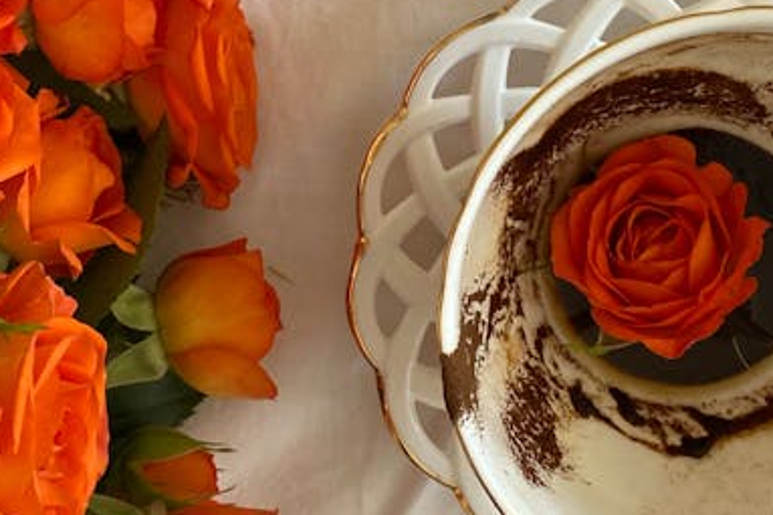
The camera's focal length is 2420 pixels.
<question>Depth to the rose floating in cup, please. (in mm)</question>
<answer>The rose floating in cup has a depth from the camera of 437mm.</answer>
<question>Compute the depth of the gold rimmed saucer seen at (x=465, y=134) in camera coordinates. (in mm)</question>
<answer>The gold rimmed saucer seen at (x=465, y=134) is at a depth of 476mm.</answer>
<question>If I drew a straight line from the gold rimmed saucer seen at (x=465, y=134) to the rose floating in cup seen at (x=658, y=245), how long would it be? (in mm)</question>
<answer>Straight-line distance, the gold rimmed saucer seen at (x=465, y=134) to the rose floating in cup seen at (x=658, y=245): 52mm.</answer>
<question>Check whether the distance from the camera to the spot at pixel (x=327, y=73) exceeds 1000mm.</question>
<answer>nope</answer>
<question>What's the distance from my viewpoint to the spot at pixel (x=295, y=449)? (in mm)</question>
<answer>Along the camera's viewing axis, the spot at pixel (x=295, y=449) is 484mm out.</answer>
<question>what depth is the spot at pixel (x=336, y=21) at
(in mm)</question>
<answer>The camera is separated from the spot at pixel (x=336, y=21) by 480mm.</answer>
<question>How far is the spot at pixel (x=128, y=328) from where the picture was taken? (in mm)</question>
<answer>The spot at pixel (x=128, y=328) appears at a camera distance of 441mm.</answer>
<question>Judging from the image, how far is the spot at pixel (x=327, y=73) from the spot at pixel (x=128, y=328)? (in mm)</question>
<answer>Measured point to point, the spot at pixel (x=327, y=73) and the spot at pixel (x=128, y=328) are 71mm apart.</answer>
